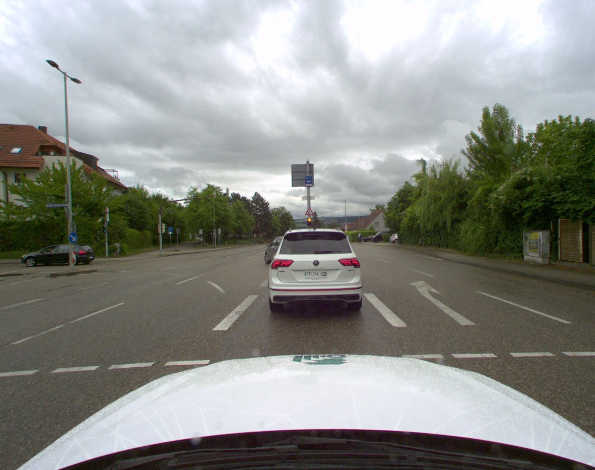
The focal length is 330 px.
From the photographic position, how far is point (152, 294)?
31.5ft

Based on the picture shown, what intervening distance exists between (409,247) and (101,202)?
95.8 feet

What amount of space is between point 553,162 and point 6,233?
38.8 meters

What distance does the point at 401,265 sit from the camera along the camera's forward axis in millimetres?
15308

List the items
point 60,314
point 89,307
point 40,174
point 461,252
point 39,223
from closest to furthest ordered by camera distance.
1. point 60,314
2. point 89,307
3. point 461,252
4. point 39,223
5. point 40,174

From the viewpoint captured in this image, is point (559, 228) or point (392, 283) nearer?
point (392, 283)

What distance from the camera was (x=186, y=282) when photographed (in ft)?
38.2

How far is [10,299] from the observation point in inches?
401

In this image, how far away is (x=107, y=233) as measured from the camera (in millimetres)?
29958

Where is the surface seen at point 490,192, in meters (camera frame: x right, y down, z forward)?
(9.96, -2.16, 16.17)

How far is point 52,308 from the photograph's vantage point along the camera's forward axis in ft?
27.2

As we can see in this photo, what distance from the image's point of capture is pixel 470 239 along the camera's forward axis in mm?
19405

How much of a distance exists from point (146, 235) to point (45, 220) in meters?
16.3

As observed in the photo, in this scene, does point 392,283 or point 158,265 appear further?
point 158,265

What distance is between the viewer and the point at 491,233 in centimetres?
1641

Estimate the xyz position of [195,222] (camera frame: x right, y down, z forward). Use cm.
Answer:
(-1631, -195, 5370)

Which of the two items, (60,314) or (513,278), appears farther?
(513,278)

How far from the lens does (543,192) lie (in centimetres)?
1235

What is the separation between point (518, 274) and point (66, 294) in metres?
15.3

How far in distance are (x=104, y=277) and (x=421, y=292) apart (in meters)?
13.7

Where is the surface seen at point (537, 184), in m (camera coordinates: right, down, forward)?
(9.39, -1.96, 12.15)

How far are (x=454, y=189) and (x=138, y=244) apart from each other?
117 feet

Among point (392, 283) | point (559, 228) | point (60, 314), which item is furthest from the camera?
point (559, 228)
